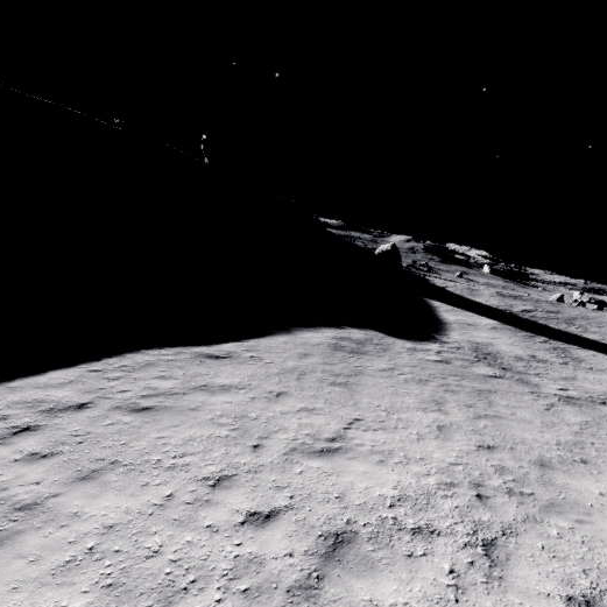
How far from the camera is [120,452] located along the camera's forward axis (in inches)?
260

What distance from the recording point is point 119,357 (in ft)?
36.2

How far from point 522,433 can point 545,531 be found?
441 cm

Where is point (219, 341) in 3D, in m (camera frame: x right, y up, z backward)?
(-3.26, -1.55, -14.02)

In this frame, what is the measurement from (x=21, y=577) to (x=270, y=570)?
2.92m

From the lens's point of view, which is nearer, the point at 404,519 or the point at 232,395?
the point at 404,519

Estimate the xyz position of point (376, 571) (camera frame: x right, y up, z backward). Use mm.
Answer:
(933, -3492, -4765)

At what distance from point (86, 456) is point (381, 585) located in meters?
5.26

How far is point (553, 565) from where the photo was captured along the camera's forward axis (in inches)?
210

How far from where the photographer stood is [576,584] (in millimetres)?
5057

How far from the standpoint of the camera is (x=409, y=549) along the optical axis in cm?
523

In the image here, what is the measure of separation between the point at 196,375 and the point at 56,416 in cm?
376

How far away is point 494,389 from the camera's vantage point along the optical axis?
46.1 feet

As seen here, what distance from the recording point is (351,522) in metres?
5.61

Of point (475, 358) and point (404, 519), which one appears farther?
point (475, 358)

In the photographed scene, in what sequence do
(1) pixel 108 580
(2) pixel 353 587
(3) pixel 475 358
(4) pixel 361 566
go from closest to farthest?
(1) pixel 108 580 < (2) pixel 353 587 < (4) pixel 361 566 < (3) pixel 475 358

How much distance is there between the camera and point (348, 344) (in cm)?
1687

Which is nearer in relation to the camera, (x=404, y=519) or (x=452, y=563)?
(x=452, y=563)

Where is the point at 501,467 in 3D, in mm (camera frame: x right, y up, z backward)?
(4092, -3476, -7974)

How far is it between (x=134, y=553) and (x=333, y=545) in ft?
8.70

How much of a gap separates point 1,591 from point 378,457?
615 centimetres

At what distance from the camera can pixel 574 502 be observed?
23.2 ft

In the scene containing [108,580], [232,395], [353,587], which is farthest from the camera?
[232,395]
